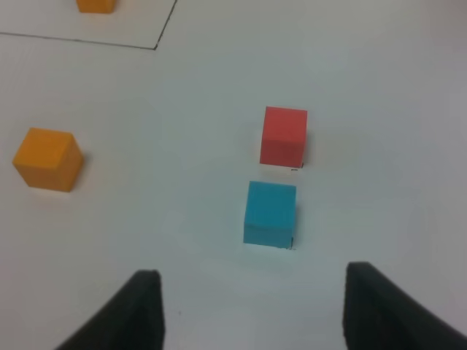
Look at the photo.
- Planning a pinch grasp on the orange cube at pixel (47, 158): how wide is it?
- About 0.060 m
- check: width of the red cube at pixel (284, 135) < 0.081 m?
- Yes
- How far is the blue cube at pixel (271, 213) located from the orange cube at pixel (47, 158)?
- About 0.202 m
